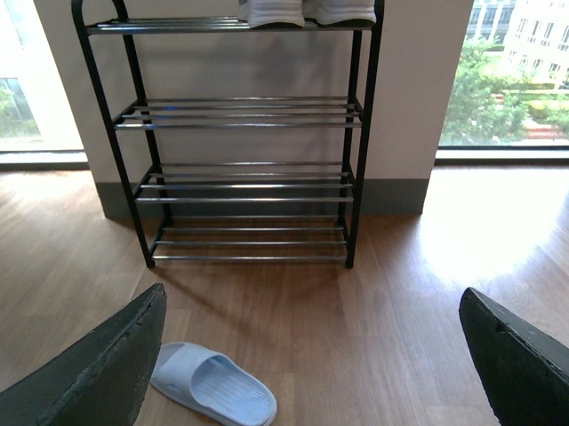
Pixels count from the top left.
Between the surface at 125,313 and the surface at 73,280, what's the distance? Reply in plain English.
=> Looks like 90.1 cm.
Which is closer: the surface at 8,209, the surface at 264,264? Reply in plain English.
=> The surface at 264,264 is closer.
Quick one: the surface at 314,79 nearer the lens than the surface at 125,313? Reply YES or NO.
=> NO
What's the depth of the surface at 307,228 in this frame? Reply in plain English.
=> I'd say 98.5 cm.
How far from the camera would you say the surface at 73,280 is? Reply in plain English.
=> 84.1 cm, roughly.
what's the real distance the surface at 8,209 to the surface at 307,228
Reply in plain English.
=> Around 96.0 cm.
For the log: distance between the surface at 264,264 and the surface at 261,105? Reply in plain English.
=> My estimate is 39.5 cm.
